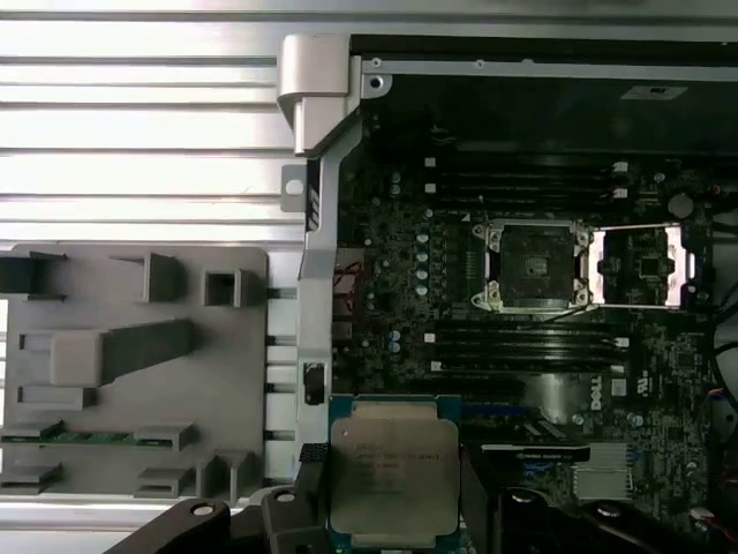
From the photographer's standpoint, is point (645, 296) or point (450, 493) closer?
point (450, 493)

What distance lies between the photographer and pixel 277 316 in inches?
15.22

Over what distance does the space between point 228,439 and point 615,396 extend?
0.316 m

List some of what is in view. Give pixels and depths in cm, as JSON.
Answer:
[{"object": "cpu", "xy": [394, 478], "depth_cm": 15.0}]

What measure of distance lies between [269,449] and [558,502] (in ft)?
0.784

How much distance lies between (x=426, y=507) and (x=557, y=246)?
27.1cm

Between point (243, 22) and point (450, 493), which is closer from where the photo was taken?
point (450, 493)

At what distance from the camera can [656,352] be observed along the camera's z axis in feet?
1.191

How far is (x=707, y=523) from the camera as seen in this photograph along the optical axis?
0.357 m

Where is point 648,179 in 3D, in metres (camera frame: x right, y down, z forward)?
(0.228, -0.083, 0.366)

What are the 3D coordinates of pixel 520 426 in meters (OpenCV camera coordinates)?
(0.109, 0.103, 0.323)

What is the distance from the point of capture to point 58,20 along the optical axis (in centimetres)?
39.6

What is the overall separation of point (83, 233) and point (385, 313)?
268mm

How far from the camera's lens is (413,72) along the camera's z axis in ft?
0.719

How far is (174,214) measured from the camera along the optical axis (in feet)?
1.279

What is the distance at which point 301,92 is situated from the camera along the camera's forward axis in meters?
0.219

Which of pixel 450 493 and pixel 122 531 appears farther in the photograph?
pixel 122 531

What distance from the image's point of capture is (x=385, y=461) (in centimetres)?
15.1
